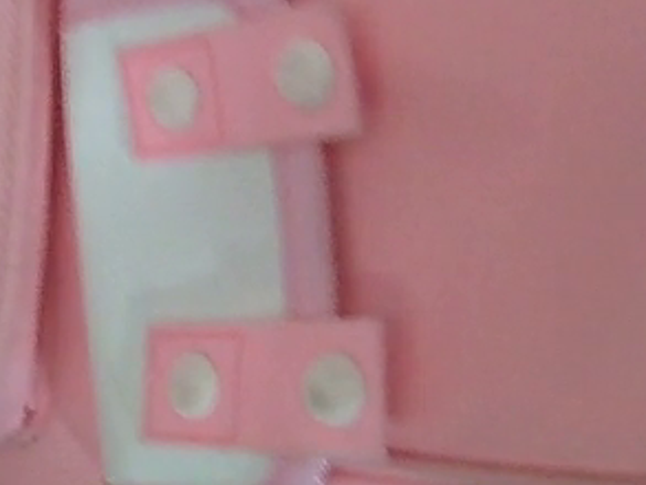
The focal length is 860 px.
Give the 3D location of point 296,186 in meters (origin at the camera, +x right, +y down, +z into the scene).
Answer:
(-0.005, -0.011, 0.172)

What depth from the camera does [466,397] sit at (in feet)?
0.540

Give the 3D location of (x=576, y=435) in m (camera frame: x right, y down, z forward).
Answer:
(0.045, 0.035, 0.156)

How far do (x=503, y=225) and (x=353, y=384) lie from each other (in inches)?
1.62

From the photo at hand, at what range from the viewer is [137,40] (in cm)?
18.3

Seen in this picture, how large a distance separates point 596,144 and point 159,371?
0.098 m

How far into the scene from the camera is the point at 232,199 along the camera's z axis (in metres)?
0.176

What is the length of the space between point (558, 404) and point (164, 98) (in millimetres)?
99

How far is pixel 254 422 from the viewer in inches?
6.77

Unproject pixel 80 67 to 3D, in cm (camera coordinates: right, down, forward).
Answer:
(-5.4, -3.9, 18.9)

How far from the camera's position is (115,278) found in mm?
188

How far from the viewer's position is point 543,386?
0.159 m

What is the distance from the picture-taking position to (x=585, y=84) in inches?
6.21

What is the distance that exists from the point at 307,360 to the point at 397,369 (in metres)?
0.018

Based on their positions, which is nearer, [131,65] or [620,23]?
[620,23]

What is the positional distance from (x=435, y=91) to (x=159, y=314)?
0.074 metres

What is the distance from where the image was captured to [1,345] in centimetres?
20.0

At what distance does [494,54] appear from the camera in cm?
16.4

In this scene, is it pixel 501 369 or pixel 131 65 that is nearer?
pixel 501 369
